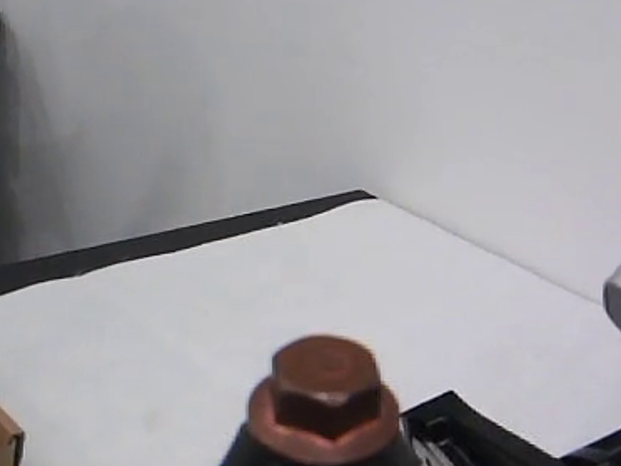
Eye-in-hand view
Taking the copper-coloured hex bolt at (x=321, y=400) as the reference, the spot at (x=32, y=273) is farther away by 515mm.
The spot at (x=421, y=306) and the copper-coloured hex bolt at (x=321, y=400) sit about 605mm from each other.
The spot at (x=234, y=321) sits 609mm from the camera.
